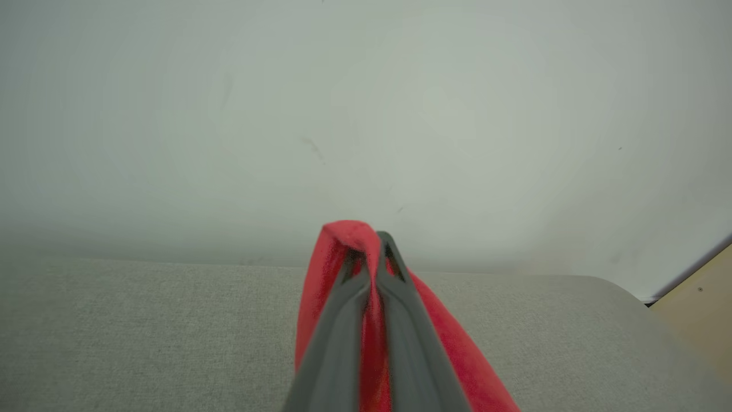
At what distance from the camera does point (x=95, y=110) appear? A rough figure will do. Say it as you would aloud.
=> Twelve inches
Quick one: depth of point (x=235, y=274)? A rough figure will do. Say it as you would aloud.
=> Eleven inches
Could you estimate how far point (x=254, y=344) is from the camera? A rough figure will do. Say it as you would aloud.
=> Nine inches
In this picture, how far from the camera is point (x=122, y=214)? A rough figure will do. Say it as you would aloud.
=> Fifteen inches
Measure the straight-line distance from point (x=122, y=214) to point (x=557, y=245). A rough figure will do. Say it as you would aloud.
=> Thirty-three inches
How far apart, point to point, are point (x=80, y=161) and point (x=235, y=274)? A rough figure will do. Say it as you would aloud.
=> Ten inches
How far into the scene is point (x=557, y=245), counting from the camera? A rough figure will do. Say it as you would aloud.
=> Twenty-five inches
